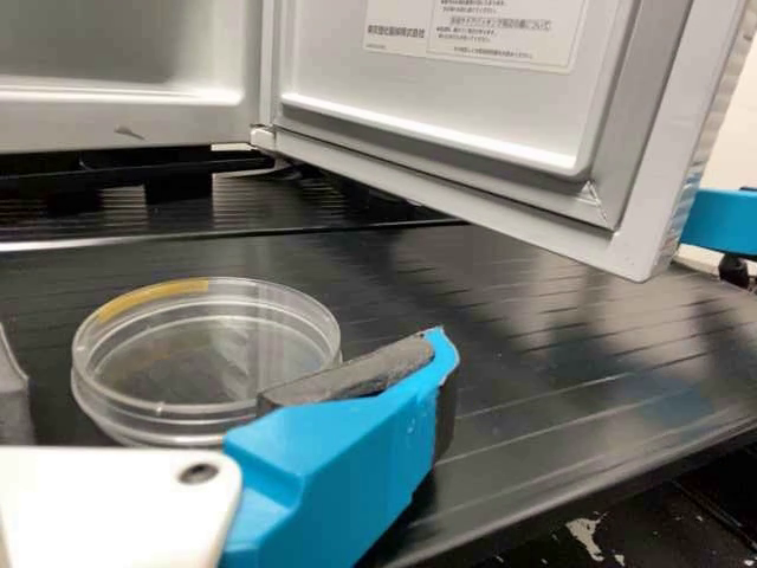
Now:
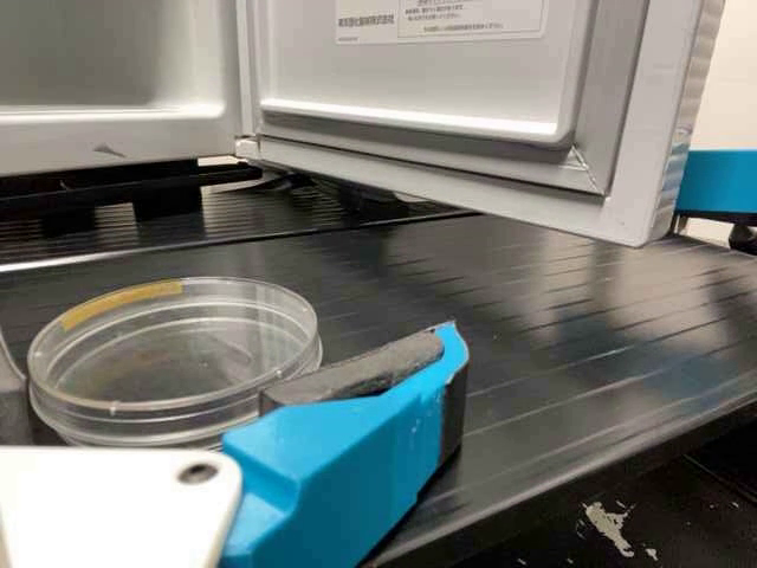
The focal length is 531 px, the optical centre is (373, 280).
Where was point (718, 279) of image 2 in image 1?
[707, 311]
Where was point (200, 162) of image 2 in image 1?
[213, 147]
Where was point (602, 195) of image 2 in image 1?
[611, 230]
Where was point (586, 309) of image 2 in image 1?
[584, 332]
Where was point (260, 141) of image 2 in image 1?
[277, 133]
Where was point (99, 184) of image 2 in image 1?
[117, 164]
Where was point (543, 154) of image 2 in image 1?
[559, 184]
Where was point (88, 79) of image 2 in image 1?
[103, 50]
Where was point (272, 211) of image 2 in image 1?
[281, 202]
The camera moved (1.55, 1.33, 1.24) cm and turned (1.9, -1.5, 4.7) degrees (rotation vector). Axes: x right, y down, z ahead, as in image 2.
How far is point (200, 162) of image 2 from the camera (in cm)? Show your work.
Same point in image 1: (213, 147)
Lens distortion: small
Without the rotation = (213, 147) rotated by (-1.9, 1.5, -4.7) degrees = (220, 179)
Parallax in x = 220 - 200 = 20 px
Pixels from centre = 220 - 373 = -153 px
Depth = (focal length * move right - pixels from centre * move ahead) / parallax = (531 * 1.55 - (-153) * 1.24) / 20 = (823.05 - (-189.72)) / 20 = 1012.77 / 20 = 50.6 cm
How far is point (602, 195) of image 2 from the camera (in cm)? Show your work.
Same point in image 1: (611, 230)
Lens distortion: small
Without the rotation = (611, 230) rotated by (-1.9, 1.5, -4.7) degrees = (623, 227)
Parallax in y = 227 - 195 = 32 px
Pixels from centre = 227 - 280 = -53 px
Depth = (focal length * move down - pixels from centre * move ahead) / parallax = (531 * 1.33 - (-53) * 1.24) / 32 = (706.23 - (-65.72)) / 32 = 771.95 / 32 = 24.1 cm
